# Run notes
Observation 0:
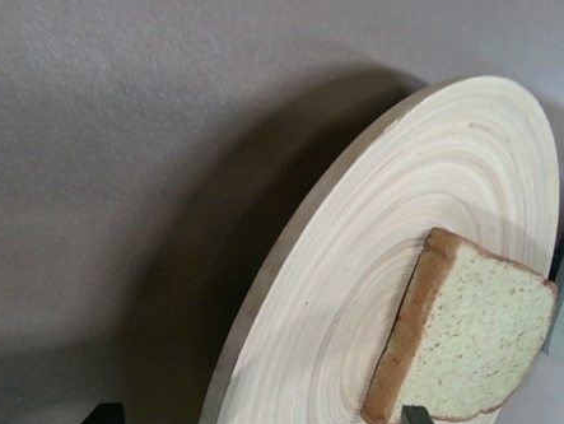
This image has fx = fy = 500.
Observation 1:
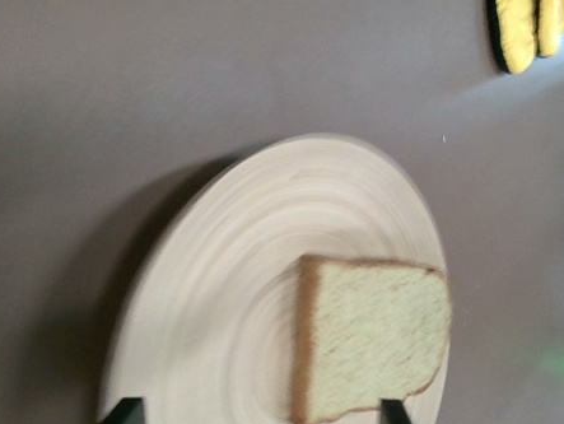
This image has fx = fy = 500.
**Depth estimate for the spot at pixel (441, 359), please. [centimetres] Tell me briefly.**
Approximately 40.9 cm.

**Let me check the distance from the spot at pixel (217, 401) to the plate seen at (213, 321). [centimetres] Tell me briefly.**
About 5.1 cm apart.

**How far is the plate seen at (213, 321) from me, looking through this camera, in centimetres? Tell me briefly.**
Around 28.0 cm.

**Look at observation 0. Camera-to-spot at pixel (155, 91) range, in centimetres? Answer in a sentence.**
I'd estimate 15.2 cm.

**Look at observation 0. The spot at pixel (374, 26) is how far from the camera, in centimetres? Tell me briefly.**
Depth: 21.2 cm.

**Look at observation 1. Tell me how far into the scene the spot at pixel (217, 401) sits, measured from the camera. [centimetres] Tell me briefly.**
Looks like 28.7 cm.

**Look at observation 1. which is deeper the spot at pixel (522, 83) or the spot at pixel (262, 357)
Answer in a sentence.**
The spot at pixel (522, 83) is the farther one.

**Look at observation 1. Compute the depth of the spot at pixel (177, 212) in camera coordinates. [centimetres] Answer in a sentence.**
I'd estimate 28.8 cm.

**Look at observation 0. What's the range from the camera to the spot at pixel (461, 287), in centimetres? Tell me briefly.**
25.3 cm from the camera.

